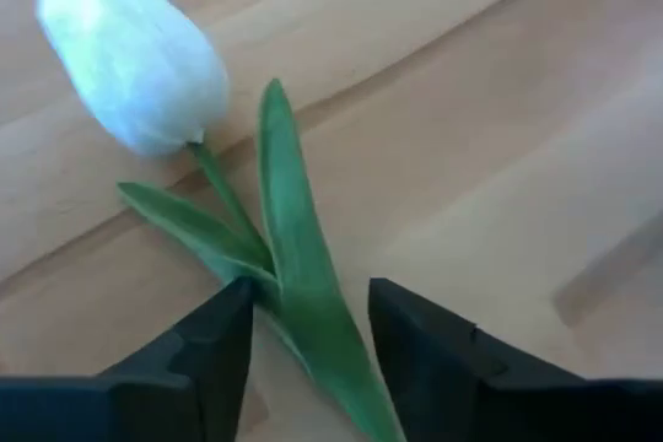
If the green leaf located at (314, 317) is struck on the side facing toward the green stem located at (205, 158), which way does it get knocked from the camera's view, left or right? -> right
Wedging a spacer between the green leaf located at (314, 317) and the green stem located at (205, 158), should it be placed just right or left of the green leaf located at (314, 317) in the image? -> left
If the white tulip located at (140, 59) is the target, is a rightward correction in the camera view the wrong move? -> yes
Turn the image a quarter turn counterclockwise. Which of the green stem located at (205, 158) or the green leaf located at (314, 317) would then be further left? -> the green stem
